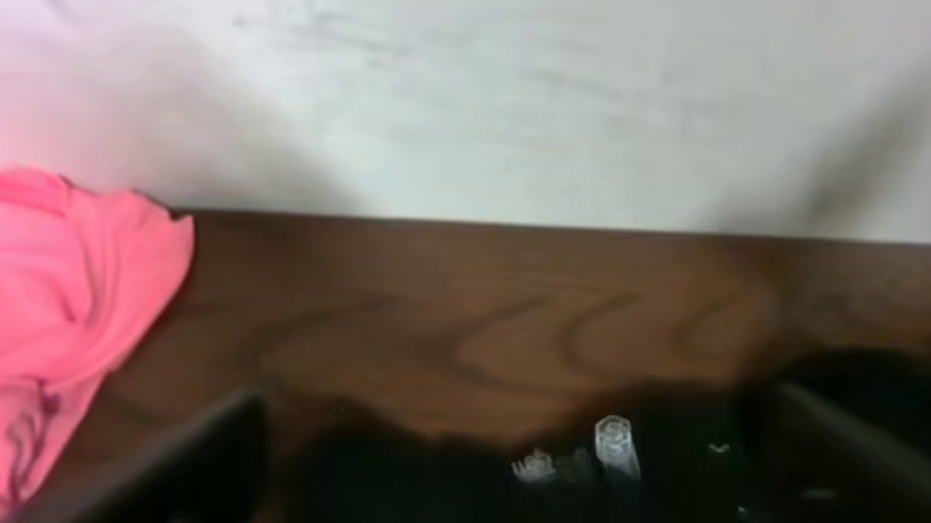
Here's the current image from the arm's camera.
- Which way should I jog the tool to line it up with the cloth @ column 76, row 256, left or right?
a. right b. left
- b
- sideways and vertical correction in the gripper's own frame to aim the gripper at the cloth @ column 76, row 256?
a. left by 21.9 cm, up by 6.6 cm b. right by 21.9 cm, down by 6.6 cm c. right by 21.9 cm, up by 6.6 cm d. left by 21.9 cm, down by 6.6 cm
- d
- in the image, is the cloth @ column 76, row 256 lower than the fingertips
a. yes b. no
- b
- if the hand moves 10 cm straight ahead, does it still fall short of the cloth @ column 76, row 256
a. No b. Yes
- b
